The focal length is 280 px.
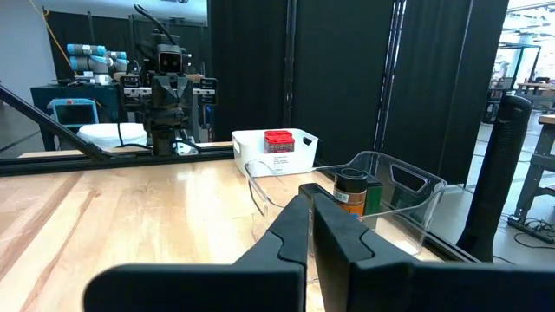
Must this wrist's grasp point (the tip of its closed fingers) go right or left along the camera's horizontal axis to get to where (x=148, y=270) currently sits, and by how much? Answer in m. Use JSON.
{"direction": "left", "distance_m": 0.027}

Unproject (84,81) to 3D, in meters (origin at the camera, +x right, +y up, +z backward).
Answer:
(-1.852, 0.720, -2.638)

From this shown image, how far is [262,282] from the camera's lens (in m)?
0.035

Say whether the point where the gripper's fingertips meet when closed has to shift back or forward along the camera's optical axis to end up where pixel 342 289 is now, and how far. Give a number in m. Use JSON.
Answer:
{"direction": "back", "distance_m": 0.044}

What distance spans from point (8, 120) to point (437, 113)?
18.301 ft

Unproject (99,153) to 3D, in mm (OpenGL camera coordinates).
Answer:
(-430, 9, -664)

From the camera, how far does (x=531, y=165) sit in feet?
7.357

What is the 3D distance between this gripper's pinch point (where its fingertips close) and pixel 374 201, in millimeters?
314

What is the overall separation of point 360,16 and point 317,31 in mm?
254

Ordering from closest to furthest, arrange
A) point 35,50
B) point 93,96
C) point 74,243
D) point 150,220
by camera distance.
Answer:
point 74,243, point 150,220, point 93,96, point 35,50

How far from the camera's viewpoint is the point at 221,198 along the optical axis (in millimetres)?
546

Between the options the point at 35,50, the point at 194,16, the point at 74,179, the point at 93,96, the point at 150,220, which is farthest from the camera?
the point at 194,16

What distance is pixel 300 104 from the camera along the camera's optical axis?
148.8 centimetres

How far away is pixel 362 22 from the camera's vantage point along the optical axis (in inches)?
57.44

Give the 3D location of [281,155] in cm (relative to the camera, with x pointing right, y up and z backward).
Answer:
(0.6, 0.5, -68.3)

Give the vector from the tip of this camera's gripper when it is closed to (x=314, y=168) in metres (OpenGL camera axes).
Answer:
(0.076, -0.009, -0.585)

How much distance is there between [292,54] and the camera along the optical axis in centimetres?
140.0

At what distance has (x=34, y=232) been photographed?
1.357 ft

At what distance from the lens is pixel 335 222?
0.079m

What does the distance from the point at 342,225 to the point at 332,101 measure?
1.508 metres

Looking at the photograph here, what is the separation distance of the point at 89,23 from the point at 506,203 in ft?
18.924

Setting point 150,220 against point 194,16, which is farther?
point 194,16

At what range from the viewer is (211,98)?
60.4cm

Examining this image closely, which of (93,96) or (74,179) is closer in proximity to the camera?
(74,179)

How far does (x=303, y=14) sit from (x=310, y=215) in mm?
1473

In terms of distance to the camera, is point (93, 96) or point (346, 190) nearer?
point (346, 190)

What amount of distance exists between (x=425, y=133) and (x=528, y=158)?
139.6 centimetres
